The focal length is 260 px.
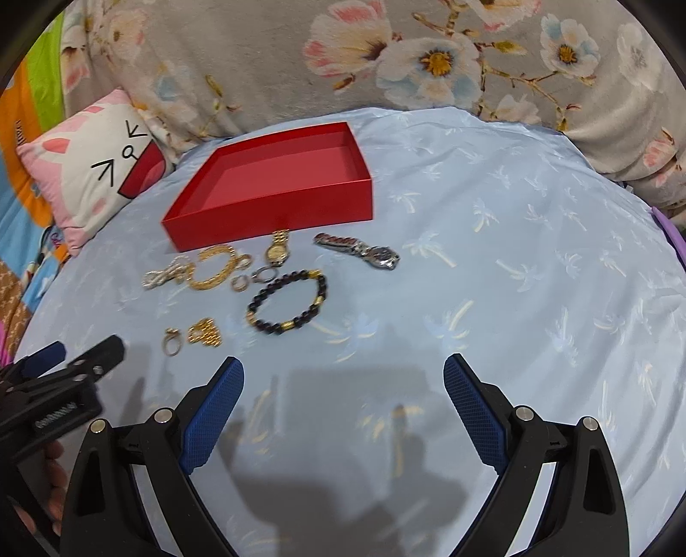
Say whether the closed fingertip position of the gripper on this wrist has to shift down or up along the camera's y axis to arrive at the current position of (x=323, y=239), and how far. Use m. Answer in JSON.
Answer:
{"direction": "up", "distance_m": 0.084}

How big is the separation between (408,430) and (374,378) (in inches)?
1.65

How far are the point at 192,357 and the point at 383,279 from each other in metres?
0.17

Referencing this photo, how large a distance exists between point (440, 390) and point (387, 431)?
43 mm

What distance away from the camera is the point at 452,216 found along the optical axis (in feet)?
0.90

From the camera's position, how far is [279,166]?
402mm

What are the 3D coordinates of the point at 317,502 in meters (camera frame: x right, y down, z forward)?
(-0.016, 0.124, 0.116)

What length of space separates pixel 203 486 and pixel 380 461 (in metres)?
0.12

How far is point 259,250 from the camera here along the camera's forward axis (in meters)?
0.27

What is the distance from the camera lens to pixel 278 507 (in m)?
0.11

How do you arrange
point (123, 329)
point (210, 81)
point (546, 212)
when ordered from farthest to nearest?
point (210, 81) → point (546, 212) → point (123, 329)

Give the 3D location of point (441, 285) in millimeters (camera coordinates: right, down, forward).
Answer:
(81, -3, 213)

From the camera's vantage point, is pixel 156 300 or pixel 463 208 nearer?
pixel 156 300

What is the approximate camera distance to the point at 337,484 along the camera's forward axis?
0.12 m

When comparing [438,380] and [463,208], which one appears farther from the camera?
[463,208]

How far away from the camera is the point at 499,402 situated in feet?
0.24

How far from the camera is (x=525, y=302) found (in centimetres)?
19.1

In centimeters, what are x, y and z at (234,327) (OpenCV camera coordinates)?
(-9.1, 3.2, 20.4)

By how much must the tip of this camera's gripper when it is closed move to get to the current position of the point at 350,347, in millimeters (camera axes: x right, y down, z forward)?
(2, 6, 55)

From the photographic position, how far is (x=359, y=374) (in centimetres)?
17.0

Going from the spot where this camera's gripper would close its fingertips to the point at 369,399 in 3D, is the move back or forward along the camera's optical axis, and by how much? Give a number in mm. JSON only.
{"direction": "forward", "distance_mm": 29}

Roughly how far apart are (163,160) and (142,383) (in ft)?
2.06

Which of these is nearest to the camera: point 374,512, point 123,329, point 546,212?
point 374,512

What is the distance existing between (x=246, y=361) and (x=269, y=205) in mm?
154

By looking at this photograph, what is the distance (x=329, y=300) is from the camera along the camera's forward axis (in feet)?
0.70

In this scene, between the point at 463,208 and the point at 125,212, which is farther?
the point at 125,212

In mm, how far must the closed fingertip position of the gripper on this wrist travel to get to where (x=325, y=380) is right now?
49
